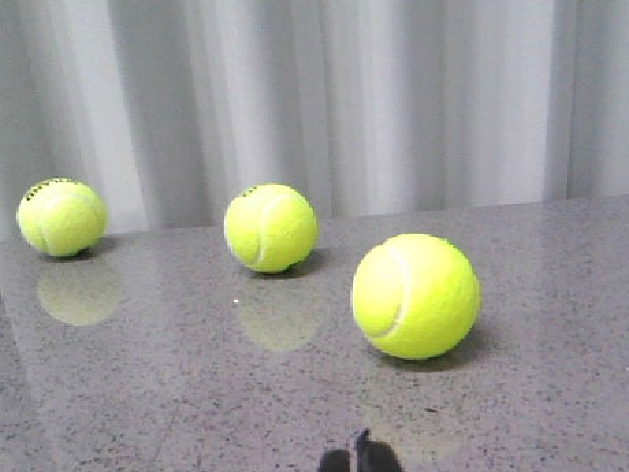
1. What's the minimum gripper opening that fits around the Wilson tennis ball at (59,215)? Roughly is fine.
66 mm
2. Estimate the distance from the camera to the Wilson tennis ball at (59,215). Roughly is fine.
546 mm
